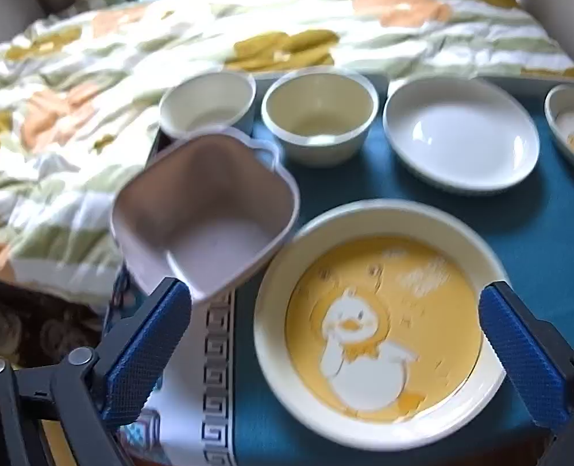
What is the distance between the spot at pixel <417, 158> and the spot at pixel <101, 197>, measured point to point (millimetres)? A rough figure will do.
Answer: 542 millimeters
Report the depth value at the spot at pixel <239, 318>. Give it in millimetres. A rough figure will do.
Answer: 295 millimeters
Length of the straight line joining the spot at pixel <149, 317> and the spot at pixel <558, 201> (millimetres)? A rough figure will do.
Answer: 397 millimeters
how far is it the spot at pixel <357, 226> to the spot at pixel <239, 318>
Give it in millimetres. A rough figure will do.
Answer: 128 millimeters
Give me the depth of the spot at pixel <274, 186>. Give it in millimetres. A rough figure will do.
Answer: 302 millimeters
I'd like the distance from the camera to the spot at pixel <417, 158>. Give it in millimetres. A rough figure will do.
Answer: 345 millimeters
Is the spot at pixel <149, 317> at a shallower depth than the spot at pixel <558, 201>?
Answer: yes
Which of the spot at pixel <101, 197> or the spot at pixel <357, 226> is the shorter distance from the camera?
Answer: the spot at pixel <357, 226>
